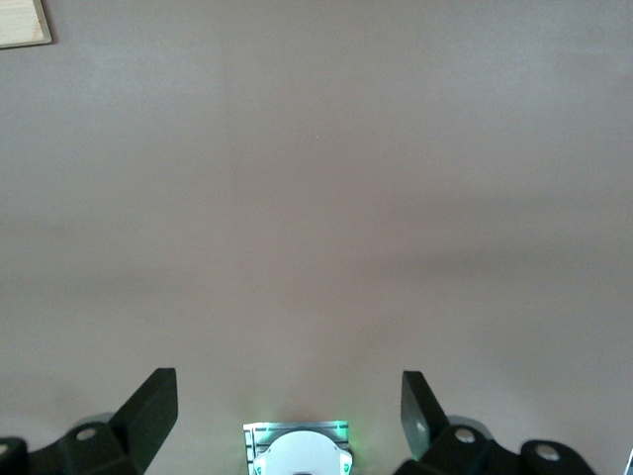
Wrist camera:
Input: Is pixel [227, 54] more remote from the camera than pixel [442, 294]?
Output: no
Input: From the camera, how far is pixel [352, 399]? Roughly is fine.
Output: roughly 712 millimetres
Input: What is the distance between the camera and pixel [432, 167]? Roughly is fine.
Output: roughly 580 millimetres
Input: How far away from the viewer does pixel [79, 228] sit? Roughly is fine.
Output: roughly 593 millimetres
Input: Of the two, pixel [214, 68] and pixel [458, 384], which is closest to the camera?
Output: pixel [214, 68]
